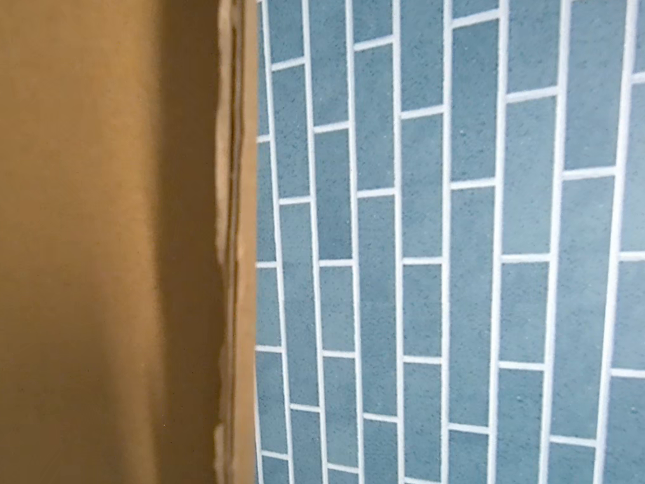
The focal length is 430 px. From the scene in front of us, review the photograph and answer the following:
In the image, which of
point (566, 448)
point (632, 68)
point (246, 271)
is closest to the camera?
point (246, 271)

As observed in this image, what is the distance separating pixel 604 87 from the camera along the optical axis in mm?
402

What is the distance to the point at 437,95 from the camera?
42.8cm

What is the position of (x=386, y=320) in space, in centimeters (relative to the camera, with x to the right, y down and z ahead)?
(6.1, 7.7, 45.3)

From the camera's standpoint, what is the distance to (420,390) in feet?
1.476

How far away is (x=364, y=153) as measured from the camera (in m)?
0.446

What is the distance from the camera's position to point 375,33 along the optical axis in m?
0.436

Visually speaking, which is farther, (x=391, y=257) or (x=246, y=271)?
(x=391, y=257)

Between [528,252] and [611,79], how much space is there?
0.435 feet

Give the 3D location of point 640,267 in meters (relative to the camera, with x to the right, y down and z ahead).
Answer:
(0.246, 0.023, 0.405)

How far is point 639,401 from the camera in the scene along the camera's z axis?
412 millimetres

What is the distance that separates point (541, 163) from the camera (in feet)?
1.359

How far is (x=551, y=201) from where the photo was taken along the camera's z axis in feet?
1.360

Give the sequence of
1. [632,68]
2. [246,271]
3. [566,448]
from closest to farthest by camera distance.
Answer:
[246,271], [632,68], [566,448]

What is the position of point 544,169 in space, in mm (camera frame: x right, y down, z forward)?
(177, -53, 414)

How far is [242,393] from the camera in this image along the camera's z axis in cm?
7.4

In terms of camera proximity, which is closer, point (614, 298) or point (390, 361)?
point (614, 298)

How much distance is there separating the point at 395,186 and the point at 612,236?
172 millimetres

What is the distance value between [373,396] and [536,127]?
0.271 meters

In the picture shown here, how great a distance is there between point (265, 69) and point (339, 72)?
0.253 ft

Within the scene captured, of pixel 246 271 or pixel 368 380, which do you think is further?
pixel 368 380

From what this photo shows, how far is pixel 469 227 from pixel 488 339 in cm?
9.9

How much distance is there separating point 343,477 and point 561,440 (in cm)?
21.1
